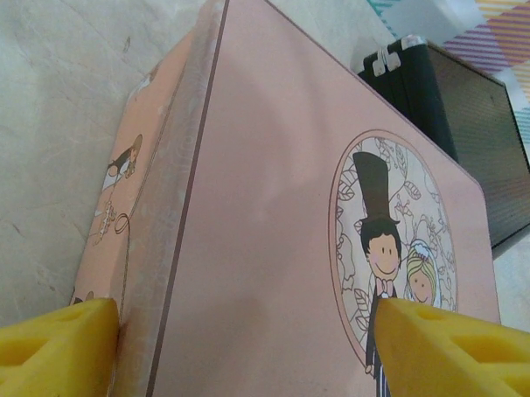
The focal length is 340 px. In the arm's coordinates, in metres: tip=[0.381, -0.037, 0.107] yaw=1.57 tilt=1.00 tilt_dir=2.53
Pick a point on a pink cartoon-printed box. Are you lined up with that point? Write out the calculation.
Pink cartoon-printed box: pixel (288, 204)
Going straight down, the gripper lands at: (244, 318)
Error right in the image ≈ 0.017 m
Error up in the image ≈ 0.035 m
Image right, in the arm's axes = (cos(yaw), sin(yaw)) = (cos(1.57), sin(1.57)) = (0.001, 1.000)
Image up, in the arm's axes = (-sin(yaw), cos(yaw)) = (-1.000, 0.001)
Move = error right × image right + error up × image up = 0.017 × (0.001, 1.000) + 0.035 × (-1.000, 0.001) = (-0.035, 0.017) m
Target = tip + move = (0.381, -0.037) + (-0.035, 0.017) = (0.346, -0.020) m
Distance to move = √((-0.035)² + 0.017²) = 0.039 m
Lined up (within 0.02 m)? 0.039 ≥ 0.02, so no
